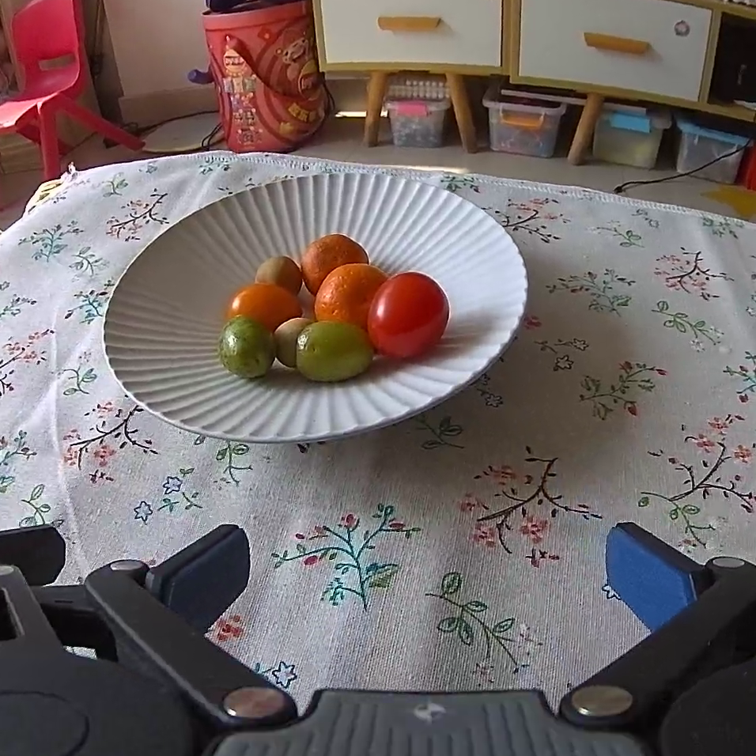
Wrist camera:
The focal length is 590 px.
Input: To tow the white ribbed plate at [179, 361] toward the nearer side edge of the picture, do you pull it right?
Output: no
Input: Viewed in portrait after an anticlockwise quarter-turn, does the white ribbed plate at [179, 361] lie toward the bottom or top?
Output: bottom
